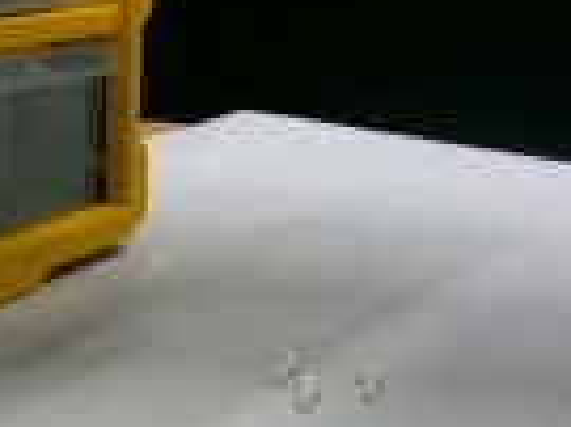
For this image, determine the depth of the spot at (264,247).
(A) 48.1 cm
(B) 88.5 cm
(A)
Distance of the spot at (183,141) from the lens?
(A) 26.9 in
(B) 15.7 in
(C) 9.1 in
(A)
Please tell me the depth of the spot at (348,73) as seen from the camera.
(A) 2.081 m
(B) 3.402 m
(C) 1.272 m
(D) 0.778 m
(D)
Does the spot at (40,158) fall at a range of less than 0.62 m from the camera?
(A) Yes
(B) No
(A)
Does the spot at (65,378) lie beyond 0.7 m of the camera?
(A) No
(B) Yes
(A)
